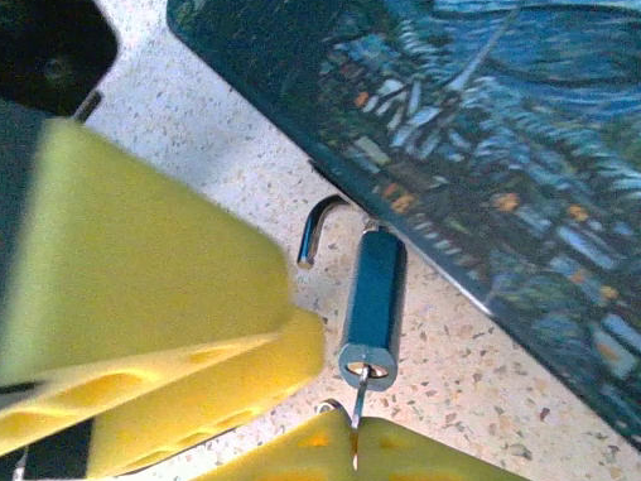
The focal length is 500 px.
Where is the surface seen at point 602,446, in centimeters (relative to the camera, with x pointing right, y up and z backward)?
(7.1, -5.2, -11.7)

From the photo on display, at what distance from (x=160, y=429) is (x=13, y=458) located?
0.122ft

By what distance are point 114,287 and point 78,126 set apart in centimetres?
2.2

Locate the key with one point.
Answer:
(358,403)

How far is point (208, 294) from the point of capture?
0.070 meters

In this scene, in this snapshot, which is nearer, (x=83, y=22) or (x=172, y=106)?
(x=83, y=22)

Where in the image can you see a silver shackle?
(318, 225)

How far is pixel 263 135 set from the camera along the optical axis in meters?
0.218

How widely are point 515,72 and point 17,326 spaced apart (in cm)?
7.8

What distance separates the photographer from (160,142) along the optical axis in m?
0.258

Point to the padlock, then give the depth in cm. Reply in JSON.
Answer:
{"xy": [371, 298], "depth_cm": 9.0}

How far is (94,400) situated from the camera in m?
0.069

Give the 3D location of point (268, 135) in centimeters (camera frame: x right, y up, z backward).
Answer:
(-2.2, 4.5, -21.6)

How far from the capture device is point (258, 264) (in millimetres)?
77

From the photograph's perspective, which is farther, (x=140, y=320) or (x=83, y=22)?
(x=83, y=22)

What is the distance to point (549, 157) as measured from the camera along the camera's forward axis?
0.242ft

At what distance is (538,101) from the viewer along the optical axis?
76 mm

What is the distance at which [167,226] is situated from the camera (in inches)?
2.70

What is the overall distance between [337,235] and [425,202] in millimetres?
99

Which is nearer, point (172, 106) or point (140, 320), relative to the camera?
point (140, 320)
